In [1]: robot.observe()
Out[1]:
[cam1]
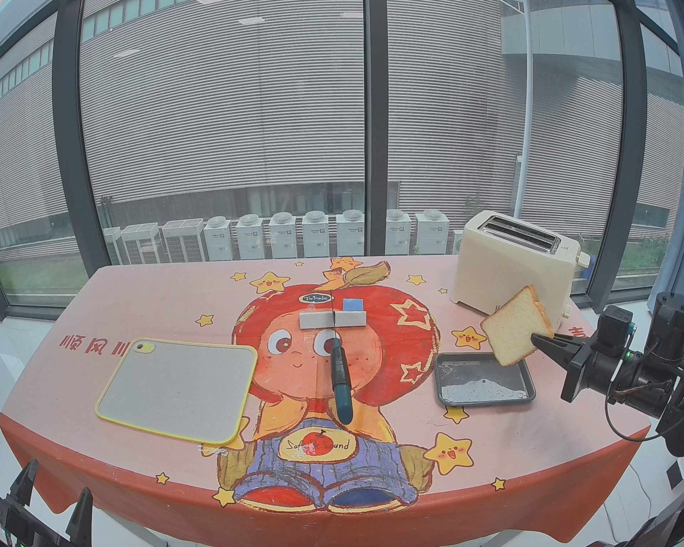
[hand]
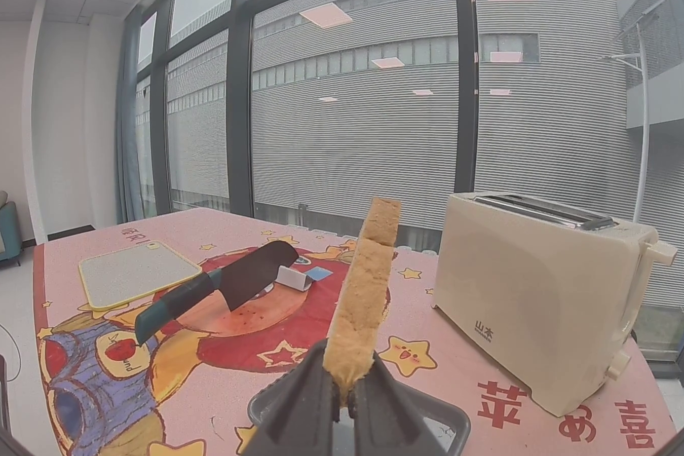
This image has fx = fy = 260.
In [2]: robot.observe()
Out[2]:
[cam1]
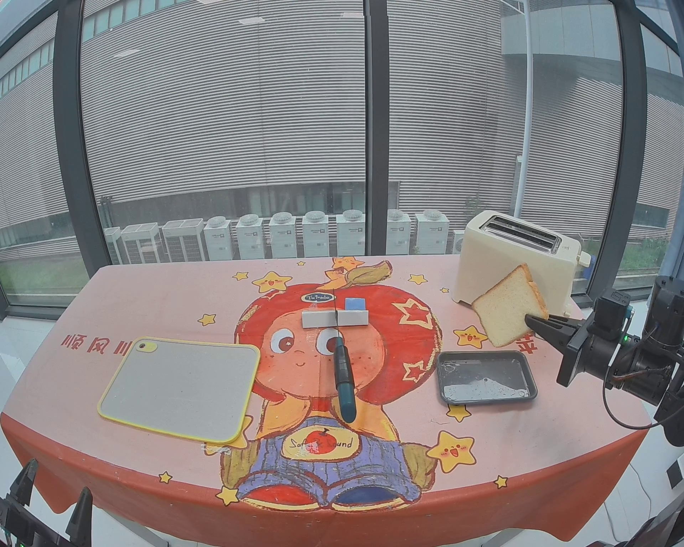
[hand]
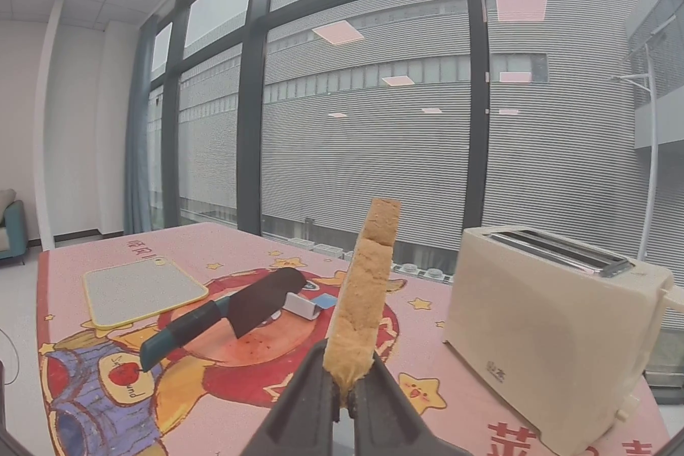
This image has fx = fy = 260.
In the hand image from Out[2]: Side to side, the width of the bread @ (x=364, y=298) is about 0.6 inches.
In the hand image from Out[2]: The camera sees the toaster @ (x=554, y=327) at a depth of 6.8 inches.
